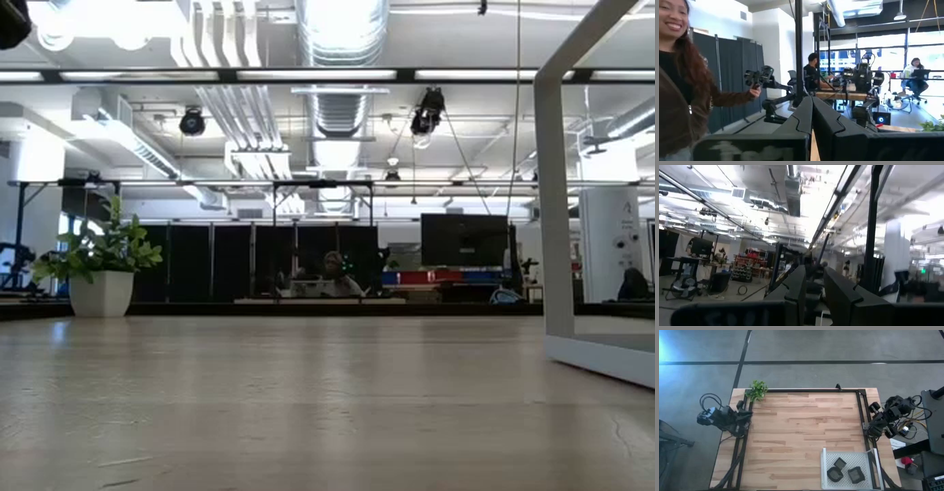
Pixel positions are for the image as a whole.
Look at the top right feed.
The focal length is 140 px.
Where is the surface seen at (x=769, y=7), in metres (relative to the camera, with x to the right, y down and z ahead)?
(-0.858, -1.941, 3.904)

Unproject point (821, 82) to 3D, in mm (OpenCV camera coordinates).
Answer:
(299, 44, 2088)

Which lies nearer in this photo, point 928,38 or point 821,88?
point 821,88

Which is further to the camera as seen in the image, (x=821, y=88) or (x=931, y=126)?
(x=821, y=88)

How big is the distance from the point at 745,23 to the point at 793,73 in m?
2.46

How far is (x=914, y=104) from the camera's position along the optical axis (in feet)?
12.19

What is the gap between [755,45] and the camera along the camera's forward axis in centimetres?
351.0

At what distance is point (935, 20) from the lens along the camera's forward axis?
3.67 meters

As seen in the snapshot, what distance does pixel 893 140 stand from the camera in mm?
35

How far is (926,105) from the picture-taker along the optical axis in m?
3.61

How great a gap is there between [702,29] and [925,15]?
5.24 metres

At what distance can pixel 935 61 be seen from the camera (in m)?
3.77

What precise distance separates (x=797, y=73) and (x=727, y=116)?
2.52 metres

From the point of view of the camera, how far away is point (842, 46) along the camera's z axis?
4.36m

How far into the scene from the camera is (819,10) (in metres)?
4.27

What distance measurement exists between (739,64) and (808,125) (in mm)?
3246

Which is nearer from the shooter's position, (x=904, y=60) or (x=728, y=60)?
(x=728, y=60)
